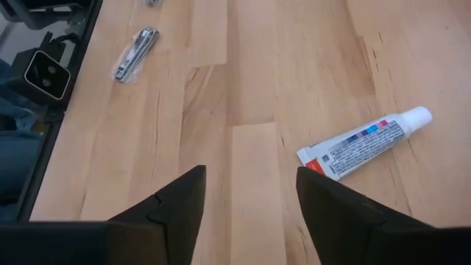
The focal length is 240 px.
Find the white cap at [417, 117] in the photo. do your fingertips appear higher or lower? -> Lower.
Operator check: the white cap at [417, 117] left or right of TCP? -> right
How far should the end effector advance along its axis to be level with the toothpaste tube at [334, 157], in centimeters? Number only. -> 7.3
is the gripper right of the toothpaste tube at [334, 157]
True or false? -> False.
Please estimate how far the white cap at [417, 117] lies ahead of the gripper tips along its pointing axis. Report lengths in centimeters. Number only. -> 7.7
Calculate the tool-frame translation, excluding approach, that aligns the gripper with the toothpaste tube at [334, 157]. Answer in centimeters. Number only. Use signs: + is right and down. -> [6.8, 2.7]
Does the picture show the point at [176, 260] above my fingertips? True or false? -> False.
